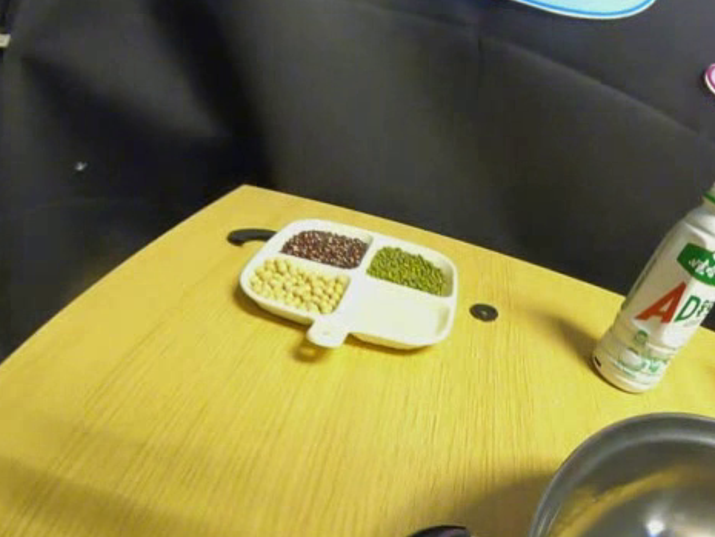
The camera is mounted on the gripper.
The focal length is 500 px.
- Camera-to-table at pixel (x=146, y=433) range in metres?
- In this image, the depth of the table at pixel (x=146, y=433) is roughly 0.219 m.
- Identify whichever of the spot at pixel (x=678, y=510) and the spot at pixel (x=116, y=128) lies farther from the camera.
- Of the spot at pixel (x=678, y=510) and the spot at pixel (x=116, y=128), the more remote from the camera is the spot at pixel (x=116, y=128).
- Of the spot at pixel (x=260, y=179) and the steel pot at pixel (x=701, y=494), which is a longer way from the camera?
- Of the spot at pixel (x=260, y=179) and the steel pot at pixel (x=701, y=494), the more remote from the camera is the spot at pixel (x=260, y=179).
- What's the z-distance of the spot at pixel (x=302, y=26) from the camera in metres?
- The camera is separated from the spot at pixel (x=302, y=26) by 0.511 m.
